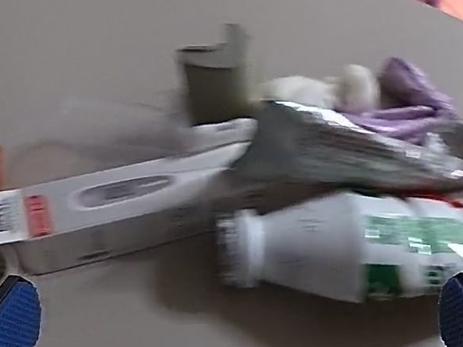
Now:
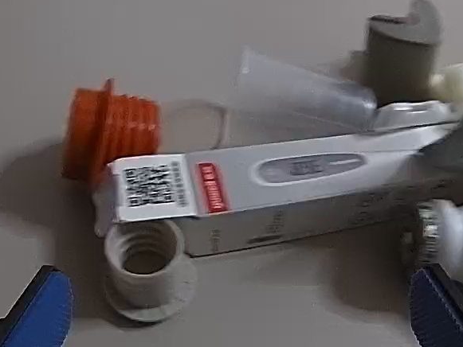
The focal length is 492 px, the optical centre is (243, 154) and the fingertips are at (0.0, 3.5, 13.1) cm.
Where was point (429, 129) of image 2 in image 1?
[238, 145]
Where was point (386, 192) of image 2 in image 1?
[196, 207]
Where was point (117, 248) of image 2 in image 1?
out of view
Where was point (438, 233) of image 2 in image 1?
[237, 240]
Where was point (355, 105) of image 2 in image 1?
[169, 131]
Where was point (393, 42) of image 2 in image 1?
[201, 69]
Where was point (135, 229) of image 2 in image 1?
out of view
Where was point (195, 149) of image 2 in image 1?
[33, 183]
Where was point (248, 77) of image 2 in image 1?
[67, 118]
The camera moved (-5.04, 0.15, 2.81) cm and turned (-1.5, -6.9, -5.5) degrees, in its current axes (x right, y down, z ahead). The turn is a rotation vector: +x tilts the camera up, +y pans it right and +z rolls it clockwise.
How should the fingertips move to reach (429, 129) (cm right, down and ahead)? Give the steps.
Match in image 1: (238, 145)
Lens distortion: large, but it has little effect on this depth
With the camera's turn undone = (238, 145) rotated by (1.5, 6.9, 5.5) degrees = (299, 134)
Shift in x = 299 - 429 = -130 px
Pixels from centre = 299 - 243 = 56 px
Depth = (focal length * move right - pixels from centre * move ahead) / shift = (492 * (-5.04) - 56 * 2.81) / (-130) = (-2479.68 - 157.36) / (-130) = -2637.04 / (-130) = 20.3 cm
Right of the camera ≈ 8.1 cm
Down from the camera ≈ -1.1 cm
Offset = (right, down, depth) - fingertips = (8.1, -1.1, 20.3) - (0.0, 3.5, 13.1) = (8.1, -4.6, 7.2) cm
Is that point where the fingertips would close? no
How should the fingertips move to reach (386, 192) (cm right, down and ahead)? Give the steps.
Match in image 1: (196, 207)
Lens distortion: small
With the camera's turn undone = (196, 207) rotated by (1.5, 6.9, 5.5) degrees = (251, 192)
Shift in x = 251 - 386 = -135 px
Pixels from centre = 251 - 243 = 8 px
Depth = (focal length * move right - pixels from centre * move ahead) / shift = (492 * (-5.04) - 8 * 2.81) / (-135) = (-2479.68 - 22.48) / (-135) = -2502.16 / (-135) = 18.5 cm
Right of the camera = (x - centre x) * depth / focal length = (386 - 243) * 18.5 / 492 = 5.4 cm
Down from the camera = (y - centre y) * depth / focal length = (192 - 154) * 18.5 / 492 = 1.4 cm
Offset = (right, down, depth) - fingertips = (5.4, 1.4, 18.5) - (0.0, 3.5, 13.1) = (5.4, -2.1, 5.4) cm
Is that point where the fingertips would close? no
